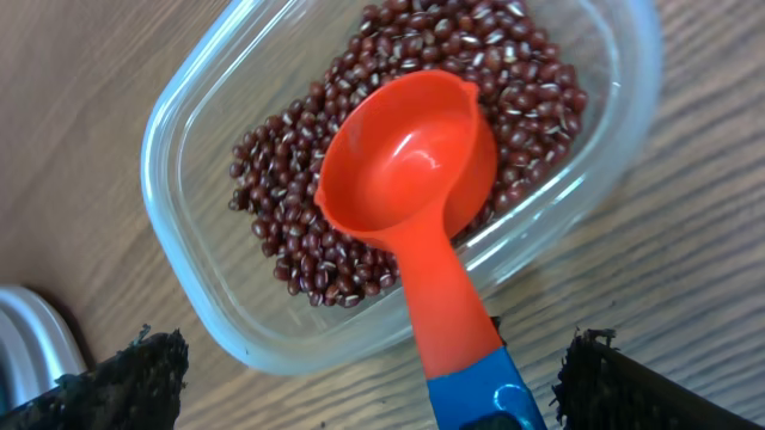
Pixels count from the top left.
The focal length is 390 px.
Would moving the gripper 3 centimeters in its pointing direction leave it still before the orange scoop at (410, 160)? Return a boolean. Answer: true
Should the gripper go up or down in the onboard camera view so it's aimed squarely at the orange scoop at (410, 160)? Answer: up
If the gripper were to line up with the orange scoop at (410, 160), would it shift left or right? Answer: right
